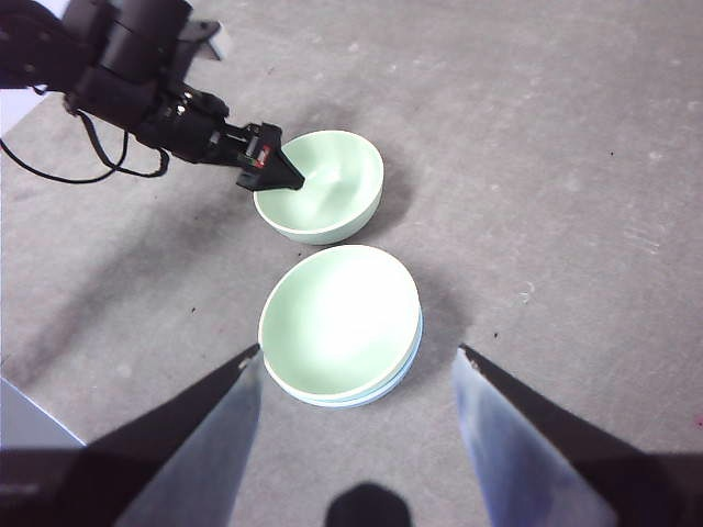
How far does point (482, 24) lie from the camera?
0.658 meters

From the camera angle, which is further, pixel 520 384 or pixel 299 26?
pixel 299 26

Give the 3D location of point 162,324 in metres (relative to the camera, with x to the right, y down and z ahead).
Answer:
(-0.202, 0.064, 0.506)

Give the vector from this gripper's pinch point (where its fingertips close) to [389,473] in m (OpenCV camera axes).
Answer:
(0.023, 0.141, 0.258)

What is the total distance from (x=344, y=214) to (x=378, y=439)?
0.230m

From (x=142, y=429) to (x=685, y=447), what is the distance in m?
0.403

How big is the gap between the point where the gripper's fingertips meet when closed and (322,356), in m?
0.294

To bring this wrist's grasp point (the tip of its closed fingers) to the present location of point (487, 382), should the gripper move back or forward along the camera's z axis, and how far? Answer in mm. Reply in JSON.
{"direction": "back", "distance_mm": 27}

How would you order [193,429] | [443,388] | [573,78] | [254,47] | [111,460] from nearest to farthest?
[111,460] → [193,429] → [443,388] → [573,78] → [254,47]

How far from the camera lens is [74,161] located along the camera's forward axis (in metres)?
0.671

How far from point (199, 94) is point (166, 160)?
0.355 feet

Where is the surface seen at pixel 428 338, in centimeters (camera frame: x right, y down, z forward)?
(6.1, 6.9, 44.2)

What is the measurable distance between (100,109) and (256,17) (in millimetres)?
484

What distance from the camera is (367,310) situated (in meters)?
0.434

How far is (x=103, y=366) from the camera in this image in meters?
0.492

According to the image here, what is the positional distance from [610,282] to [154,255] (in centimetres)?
46.6

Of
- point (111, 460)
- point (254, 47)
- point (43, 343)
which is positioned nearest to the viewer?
point (111, 460)

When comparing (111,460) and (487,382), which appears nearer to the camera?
(111,460)

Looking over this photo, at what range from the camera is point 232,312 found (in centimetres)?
49.8

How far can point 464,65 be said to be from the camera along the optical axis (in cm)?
62.4

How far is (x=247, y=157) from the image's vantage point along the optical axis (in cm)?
44.6

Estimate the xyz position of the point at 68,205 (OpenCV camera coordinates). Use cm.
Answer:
(-36.7, -7.1, 62.6)

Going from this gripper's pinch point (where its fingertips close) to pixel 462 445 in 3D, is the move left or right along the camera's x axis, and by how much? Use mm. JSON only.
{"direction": "right", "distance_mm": 81}

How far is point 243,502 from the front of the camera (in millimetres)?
401

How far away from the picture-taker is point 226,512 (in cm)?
10.3

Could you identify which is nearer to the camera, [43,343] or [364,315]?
[364,315]

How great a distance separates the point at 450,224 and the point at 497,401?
411 millimetres
